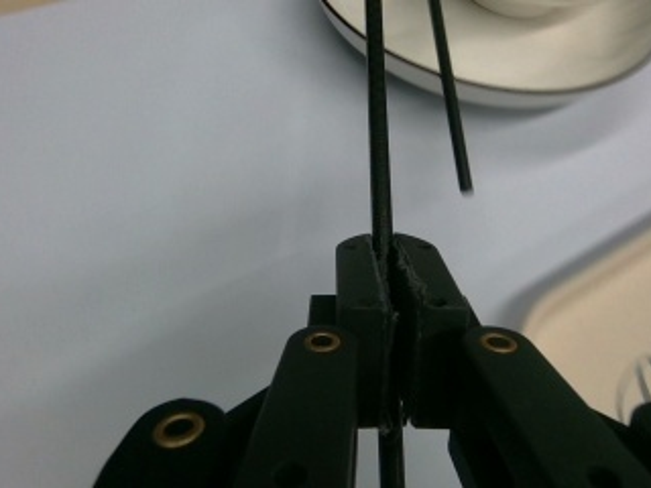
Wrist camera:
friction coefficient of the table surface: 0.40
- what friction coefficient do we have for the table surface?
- 0.40
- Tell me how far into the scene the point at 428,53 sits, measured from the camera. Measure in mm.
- about 215 mm
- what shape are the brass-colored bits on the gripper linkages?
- They're round rings.
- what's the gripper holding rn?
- a thin black stick
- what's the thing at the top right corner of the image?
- It's a cream-colored dish with a dark line around its rim.
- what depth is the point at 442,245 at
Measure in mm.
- about 178 mm
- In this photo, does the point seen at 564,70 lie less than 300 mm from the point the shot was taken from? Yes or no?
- yes
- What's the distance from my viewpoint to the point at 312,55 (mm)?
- about 221 mm
